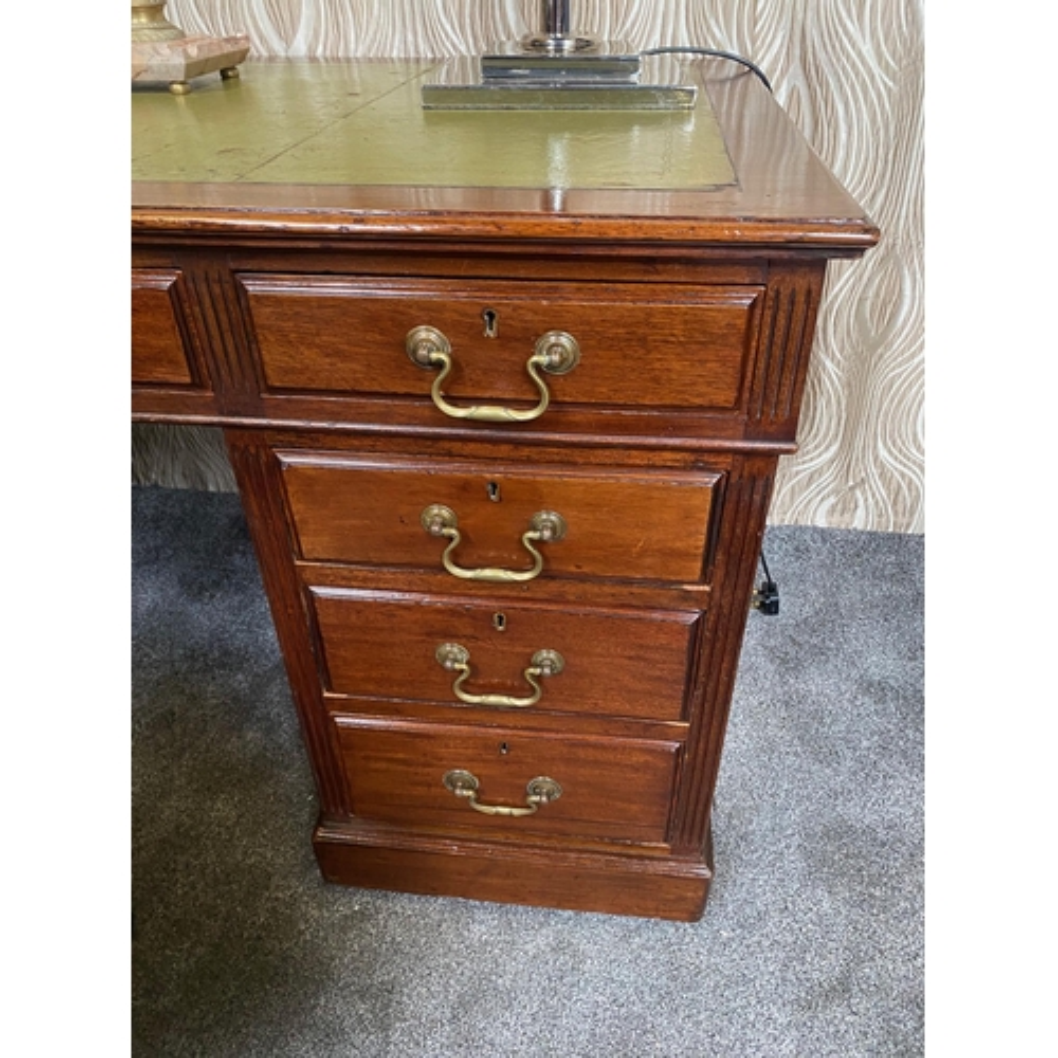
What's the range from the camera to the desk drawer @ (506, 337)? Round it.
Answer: 0.85 m.
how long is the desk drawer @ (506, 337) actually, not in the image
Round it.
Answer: 0.36 m.
